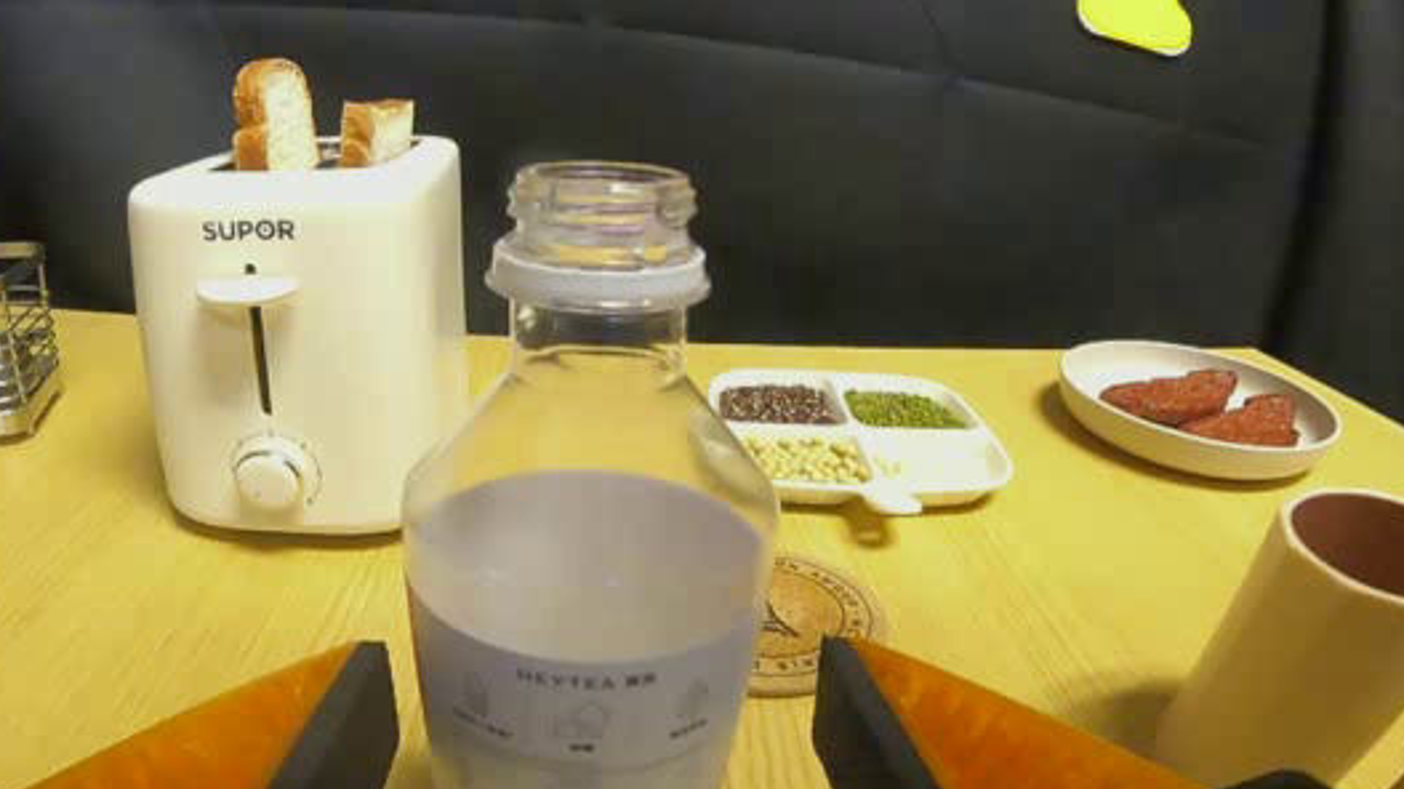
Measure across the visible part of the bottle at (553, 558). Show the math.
Real size ≈ 5.4 cm
Edge pixels: (406, 558), (773, 558)
Apparent size = 773 − 406 = 367 px
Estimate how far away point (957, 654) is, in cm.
27.5
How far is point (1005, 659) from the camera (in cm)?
27.1
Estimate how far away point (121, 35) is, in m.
0.586
